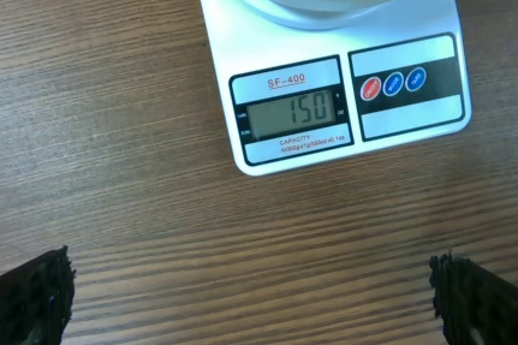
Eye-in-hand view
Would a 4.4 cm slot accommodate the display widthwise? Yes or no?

Yes

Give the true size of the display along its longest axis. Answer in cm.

The maximum extent of the display is roughly 5.1 cm.

